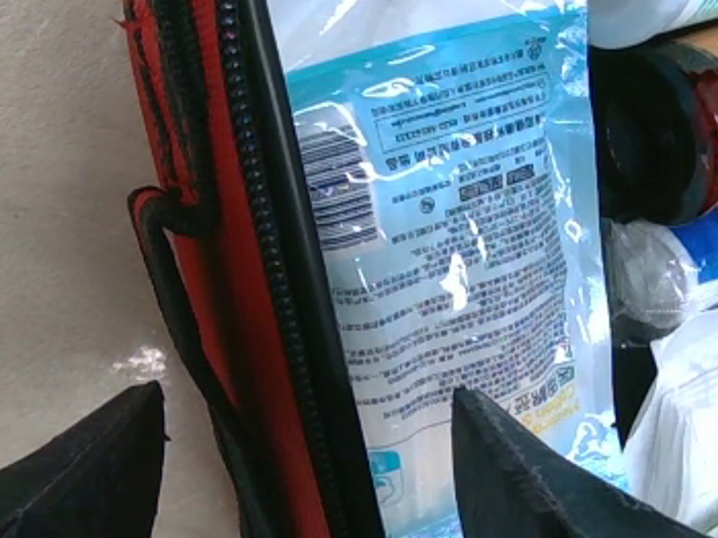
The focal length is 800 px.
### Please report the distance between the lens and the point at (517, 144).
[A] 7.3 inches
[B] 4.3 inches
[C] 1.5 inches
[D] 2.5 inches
A

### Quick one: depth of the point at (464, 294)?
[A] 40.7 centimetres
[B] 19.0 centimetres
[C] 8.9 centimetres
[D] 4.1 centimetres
B

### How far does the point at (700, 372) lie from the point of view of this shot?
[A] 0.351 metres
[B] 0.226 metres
B

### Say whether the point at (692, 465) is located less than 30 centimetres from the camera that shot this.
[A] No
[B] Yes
B

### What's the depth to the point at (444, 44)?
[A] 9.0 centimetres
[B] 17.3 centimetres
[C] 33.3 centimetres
B

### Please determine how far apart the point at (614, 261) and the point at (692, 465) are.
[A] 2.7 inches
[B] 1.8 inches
A

